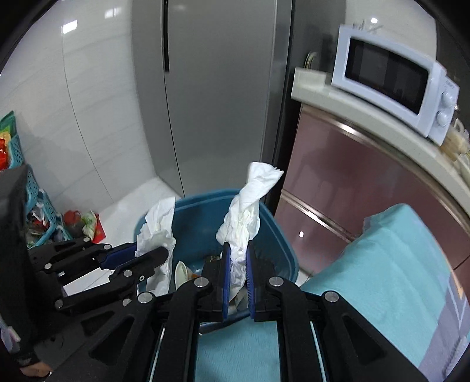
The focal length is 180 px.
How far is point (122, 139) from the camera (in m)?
1.00
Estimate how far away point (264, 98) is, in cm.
40.8
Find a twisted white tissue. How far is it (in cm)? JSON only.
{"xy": [240, 226], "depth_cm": 13.0}
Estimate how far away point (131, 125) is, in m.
0.99
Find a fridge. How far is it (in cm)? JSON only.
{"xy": [214, 65], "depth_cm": 43.2}
